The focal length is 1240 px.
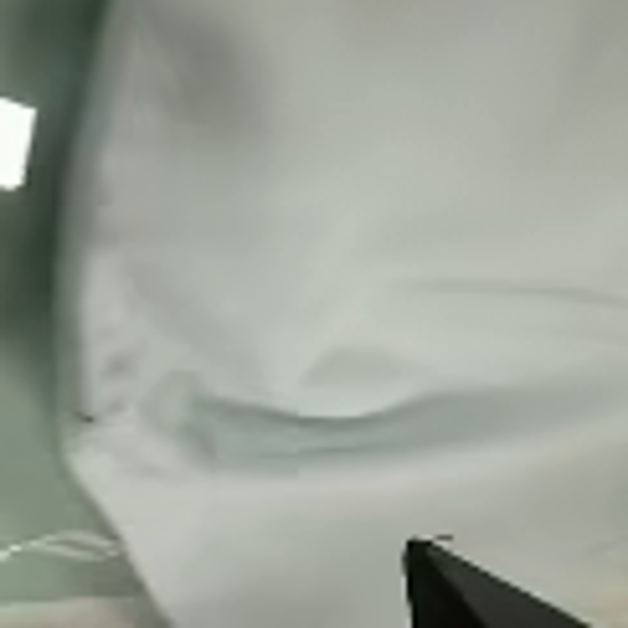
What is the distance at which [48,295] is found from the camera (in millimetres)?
222

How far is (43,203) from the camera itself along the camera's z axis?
0.208 m

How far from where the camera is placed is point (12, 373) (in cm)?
23.0

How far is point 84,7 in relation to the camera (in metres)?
0.187
